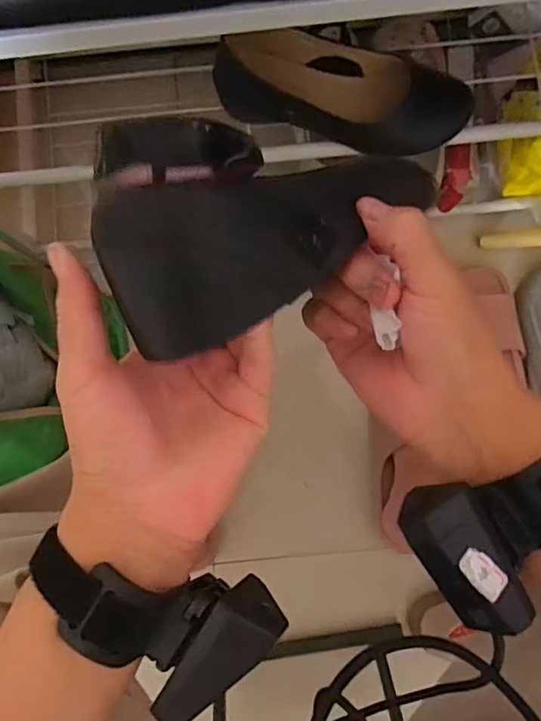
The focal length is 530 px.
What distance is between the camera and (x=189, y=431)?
0.830 ft

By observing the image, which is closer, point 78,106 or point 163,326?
point 163,326

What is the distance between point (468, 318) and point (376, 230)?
6.0 cm

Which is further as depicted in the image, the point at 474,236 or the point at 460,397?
the point at 474,236

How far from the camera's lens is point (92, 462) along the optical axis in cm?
22.6

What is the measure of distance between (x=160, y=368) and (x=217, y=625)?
0.397ft

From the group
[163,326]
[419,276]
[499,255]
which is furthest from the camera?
[499,255]

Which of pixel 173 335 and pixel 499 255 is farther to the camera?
pixel 499 255

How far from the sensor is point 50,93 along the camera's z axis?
80.0cm

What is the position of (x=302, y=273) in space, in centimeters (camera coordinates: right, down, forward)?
(1.4, -3.9, 23.5)

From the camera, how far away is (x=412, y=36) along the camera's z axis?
714 millimetres

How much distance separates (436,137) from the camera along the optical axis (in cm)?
53.8

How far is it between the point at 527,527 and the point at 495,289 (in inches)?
23.75

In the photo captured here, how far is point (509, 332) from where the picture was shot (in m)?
0.74

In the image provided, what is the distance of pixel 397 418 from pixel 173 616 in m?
0.14

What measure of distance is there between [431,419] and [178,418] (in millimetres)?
124

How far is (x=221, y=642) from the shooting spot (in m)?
0.23

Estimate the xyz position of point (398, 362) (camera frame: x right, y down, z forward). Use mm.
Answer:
(65, 1, 267)

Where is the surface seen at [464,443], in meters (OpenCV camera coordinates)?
(0.094, 0.040, 0.255)

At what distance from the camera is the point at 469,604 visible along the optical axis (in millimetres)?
240

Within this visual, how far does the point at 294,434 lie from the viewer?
0.79 metres

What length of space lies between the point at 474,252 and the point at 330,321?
1.941 feet

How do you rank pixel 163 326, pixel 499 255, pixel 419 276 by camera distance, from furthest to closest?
pixel 499 255
pixel 419 276
pixel 163 326
